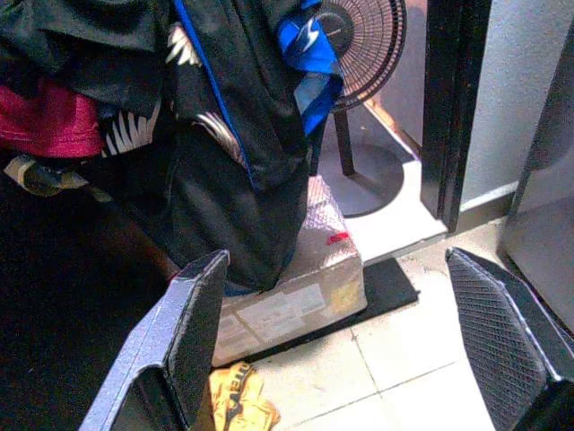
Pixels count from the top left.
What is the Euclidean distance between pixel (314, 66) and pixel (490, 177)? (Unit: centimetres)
around 66.1 cm
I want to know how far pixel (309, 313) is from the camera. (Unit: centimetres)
around 80.1 cm
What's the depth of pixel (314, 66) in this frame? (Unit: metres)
around 0.387 m
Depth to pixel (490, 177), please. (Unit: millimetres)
around 867 mm
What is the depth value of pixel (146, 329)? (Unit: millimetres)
around 75 mm
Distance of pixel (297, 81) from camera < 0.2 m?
nope
